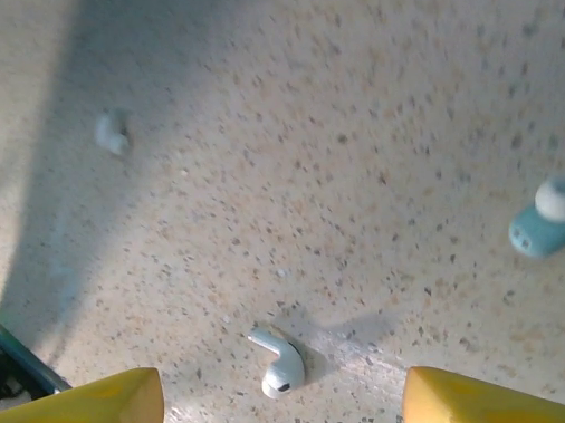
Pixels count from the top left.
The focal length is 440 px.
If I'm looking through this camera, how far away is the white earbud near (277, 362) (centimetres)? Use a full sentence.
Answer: Looking through the camera, the white earbud near (277, 362) is about 17.6 centimeters away.
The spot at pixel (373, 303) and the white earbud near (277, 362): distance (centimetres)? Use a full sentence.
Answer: The distance from the spot at pixel (373, 303) to the white earbud near (277, 362) is 4.7 centimeters.
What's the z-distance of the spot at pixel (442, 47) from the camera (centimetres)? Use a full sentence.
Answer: The spot at pixel (442, 47) appears at a camera distance of 15.3 centimeters.
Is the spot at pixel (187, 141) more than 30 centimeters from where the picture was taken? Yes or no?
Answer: no
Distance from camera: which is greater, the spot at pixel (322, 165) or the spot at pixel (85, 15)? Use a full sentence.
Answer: Measured from the camera, the farther of the spot at pixel (322, 165) and the spot at pixel (85, 15) is the spot at pixel (85, 15).
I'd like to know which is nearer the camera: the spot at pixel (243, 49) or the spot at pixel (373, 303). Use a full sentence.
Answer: Out of the spot at pixel (243, 49) and the spot at pixel (373, 303), closest to the camera is the spot at pixel (373, 303).
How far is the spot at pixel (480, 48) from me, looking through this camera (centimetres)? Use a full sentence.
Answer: From where the picture was taken, the spot at pixel (480, 48) is about 14.6 centimeters away.
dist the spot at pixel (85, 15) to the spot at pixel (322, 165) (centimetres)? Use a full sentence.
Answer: The direct distance between the spot at pixel (85, 15) and the spot at pixel (322, 165) works out to 22.7 centimeters.
